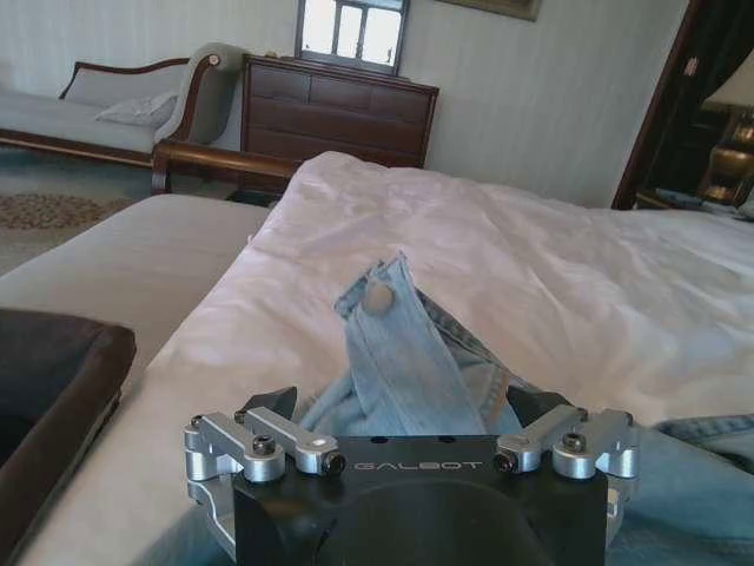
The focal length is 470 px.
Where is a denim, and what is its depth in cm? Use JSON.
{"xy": [420, 377], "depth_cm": 22.6}
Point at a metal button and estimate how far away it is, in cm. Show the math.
Pixel: (378, 300)
Endpoints: (370, 314), (385, 284)
Size in pixels = sqrt((385 - 370)**2 + (314 - 284)**2) = 34 px
Physical size ~ 1.7 cm
Depth = focal length * physical size / size in pixels = 470 * 1.7 / 34 = 23.5 cm
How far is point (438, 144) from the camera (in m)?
3.387
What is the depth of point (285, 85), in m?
2.750
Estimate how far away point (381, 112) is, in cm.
283.0
